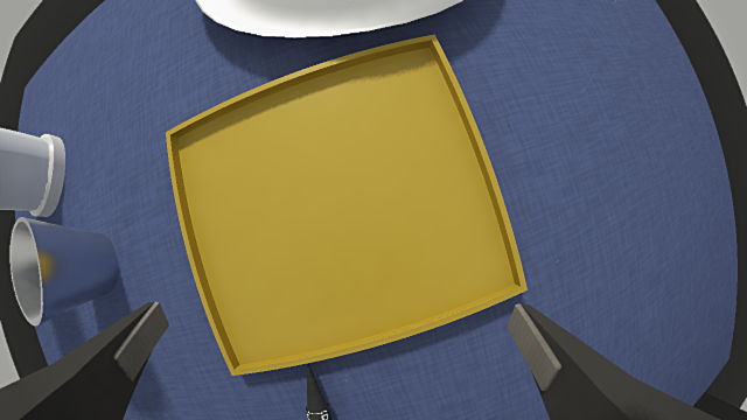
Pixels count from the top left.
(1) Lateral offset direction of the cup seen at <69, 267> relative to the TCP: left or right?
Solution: left
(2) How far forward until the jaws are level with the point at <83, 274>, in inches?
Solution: 2.1 in
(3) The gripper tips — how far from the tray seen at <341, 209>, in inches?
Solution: 3.9 in
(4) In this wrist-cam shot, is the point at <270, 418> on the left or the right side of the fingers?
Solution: left
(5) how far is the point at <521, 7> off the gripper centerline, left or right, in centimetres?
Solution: right: 14.0 cm
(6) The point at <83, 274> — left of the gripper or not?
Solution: yep
